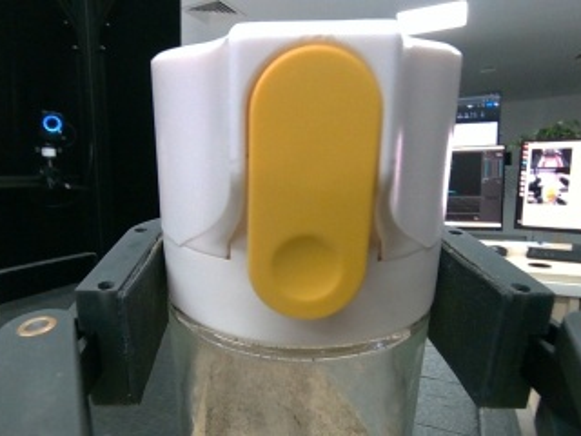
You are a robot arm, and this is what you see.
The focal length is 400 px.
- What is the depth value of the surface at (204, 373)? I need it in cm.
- 7.7 centimetres
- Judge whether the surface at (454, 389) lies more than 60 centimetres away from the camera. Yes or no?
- no
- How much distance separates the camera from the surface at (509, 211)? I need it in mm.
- 1756 millimetres
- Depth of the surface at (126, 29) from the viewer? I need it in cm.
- 131.5 centimetres
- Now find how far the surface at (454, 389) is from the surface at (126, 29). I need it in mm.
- 1462 millimetres
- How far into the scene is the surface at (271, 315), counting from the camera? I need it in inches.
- 2.7 inches
